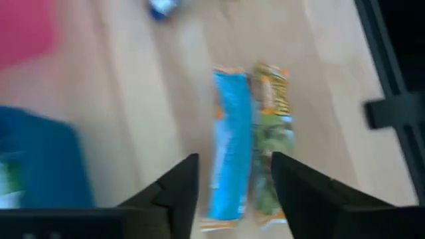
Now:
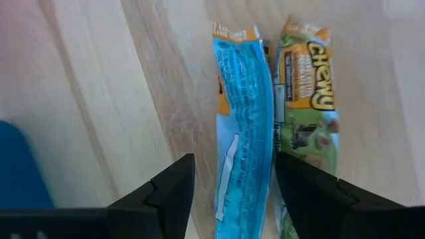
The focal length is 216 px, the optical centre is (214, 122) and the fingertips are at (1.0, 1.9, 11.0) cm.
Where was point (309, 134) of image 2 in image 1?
[272, 131]
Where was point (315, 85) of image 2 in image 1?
[277, 101]
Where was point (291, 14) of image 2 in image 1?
[261, 59]
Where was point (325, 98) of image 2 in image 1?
[283, 108]
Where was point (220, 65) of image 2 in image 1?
[217, 86]
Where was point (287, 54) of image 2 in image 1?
[258, 82]
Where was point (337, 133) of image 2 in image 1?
[291, 130]
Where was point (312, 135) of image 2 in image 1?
[274, 132]
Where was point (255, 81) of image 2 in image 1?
[239, 97]
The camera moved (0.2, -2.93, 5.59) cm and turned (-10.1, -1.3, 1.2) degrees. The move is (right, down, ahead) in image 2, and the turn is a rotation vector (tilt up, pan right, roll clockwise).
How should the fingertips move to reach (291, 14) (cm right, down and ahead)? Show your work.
Same point in image 1: (261, 59)
Lens distortion: small
Corrected for the turn = (261, 59) rotated by (10.1, 1.3, -1.2) degrees = (268, 13)
Disparity in x = 268 - 291 = -23 px
Pixels from centre = 268 - 214 = 54 px
Depth = (focal length * move right - pixels from centre * move ahead) / disparity = (216 * 0.2 - 54 * 5.59) / (-23) = (43.2 - 301.86) / (-23) = -258.66 / (-23) = 11.2 cm
Right of the camera = (x - centre x) * depth / focal length = (291 - 214) * 11.2 / 216 = 4.0 cm
Down from the camera = (y - centre y) * depth / focal length = (14 - 122) * 11.2 / 216 = -5.6 cm
From the fingertips = (right, down, depth) - fingertips = (4.0, -5.6, 11.2) - (1.0, 1.9, 11.0) = (3.0, -7.5, 0.2) cm
If I closed now, would that point be between the fingertips? no
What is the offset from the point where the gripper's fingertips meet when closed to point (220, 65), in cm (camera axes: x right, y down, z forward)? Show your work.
Same point in image 1: (217, 86)
Lens distortion: small
Corrected for the turn = (217, 86) rotated by (10.1, 1.3, -1.2) degrees = (221, 45)
Disparity in y = 45 - 65 = -20 px
Pixels from centre = 45 - 122 = -77 px
Depth = (focal length * move down - pixels from centre * move ahead) / disparity = (216 * (-2.93) - (-77) * 5.59) / (-20) = (-632.88 - (-430.43)) / (-20) = -202.45 / (-20) = 10.1 cm
Right of the camera = (x - centre x) * depth / focal length = (220 - 214) * 10.1 / 216 = 0.3 cm
Down from the camera = (y - centre y) * depth / focal length = (65 - 122) * 10.1 / 216 = -2.7 cm
From the fingertips = (right, down, depth) - fingertips = (0.3, -2.7, 10.1) - (1.0, 1.9, 11.0) = (-0.7, -4.6, -0.9) cm
If I closed now, would that point be between the fingertips? no
